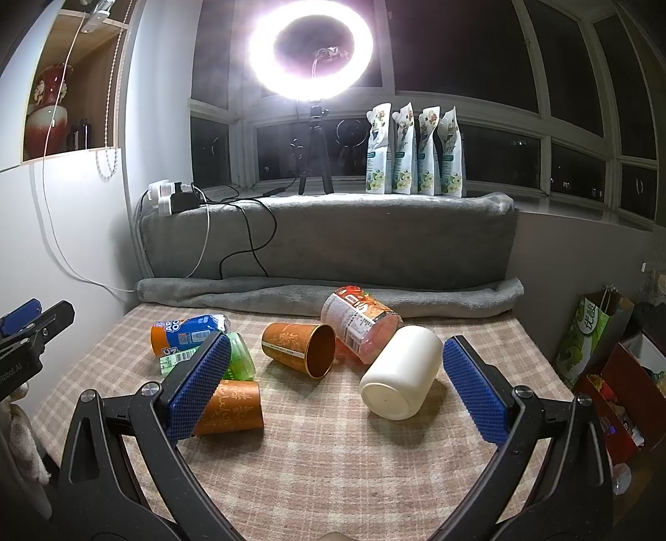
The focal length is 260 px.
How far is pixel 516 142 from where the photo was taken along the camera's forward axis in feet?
3.217

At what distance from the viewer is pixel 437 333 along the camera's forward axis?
0.384 m

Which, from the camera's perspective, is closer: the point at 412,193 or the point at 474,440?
the point at 474,440

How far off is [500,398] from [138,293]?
674mm

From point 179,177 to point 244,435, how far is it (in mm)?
782

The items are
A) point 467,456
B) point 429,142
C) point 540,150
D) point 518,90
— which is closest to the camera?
point 467,456

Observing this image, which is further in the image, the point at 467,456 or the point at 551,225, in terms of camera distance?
the point at 551,225

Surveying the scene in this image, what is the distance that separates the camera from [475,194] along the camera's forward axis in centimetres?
106.5

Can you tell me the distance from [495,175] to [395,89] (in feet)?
2.153

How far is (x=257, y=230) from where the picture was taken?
1.540ft

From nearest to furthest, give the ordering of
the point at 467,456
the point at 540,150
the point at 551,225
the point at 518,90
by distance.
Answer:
the point at 467,456, the point at 551,225, the point at 518,90, the point at 540,150

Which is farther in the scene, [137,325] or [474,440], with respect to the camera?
[137,325]

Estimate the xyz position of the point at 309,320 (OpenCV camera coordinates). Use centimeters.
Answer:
(-4.4, 10.0, 44.4)

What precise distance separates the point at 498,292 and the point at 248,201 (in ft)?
1.663

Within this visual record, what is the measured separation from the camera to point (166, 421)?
2.26 inches

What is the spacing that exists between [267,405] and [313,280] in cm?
26.3

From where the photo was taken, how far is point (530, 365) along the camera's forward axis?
273mm

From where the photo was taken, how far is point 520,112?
0.890 m

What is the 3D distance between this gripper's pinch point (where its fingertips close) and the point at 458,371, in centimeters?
6.4

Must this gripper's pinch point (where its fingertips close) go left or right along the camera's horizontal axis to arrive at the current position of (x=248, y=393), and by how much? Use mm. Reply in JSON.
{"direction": "left", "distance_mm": 89}

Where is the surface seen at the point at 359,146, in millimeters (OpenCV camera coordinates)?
(120, -562, 1144)

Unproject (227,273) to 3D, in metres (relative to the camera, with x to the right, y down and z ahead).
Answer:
(-0.229, 0.022, 0.513)

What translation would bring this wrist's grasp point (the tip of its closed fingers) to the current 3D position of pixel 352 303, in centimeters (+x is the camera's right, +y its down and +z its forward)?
(2.2, 1.7, 21.4)

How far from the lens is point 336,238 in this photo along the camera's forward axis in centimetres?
45.8

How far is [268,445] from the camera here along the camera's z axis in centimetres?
21.4

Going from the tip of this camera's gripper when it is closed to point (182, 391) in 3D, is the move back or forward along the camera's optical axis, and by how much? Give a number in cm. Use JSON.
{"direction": "back", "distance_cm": 6.1}

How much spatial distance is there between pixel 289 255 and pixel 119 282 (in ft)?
1.521
